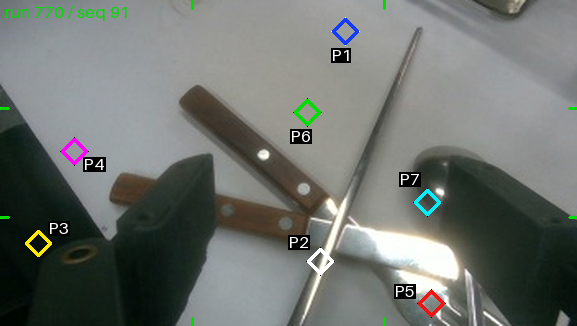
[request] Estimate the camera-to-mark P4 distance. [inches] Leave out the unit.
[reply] 7.8
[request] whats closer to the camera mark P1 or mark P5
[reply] mark P5
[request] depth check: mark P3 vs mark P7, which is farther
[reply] mark P3
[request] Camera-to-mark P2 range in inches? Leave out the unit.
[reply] 6.2
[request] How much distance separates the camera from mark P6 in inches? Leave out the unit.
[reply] 7.7
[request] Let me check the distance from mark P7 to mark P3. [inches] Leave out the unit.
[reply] 9.2
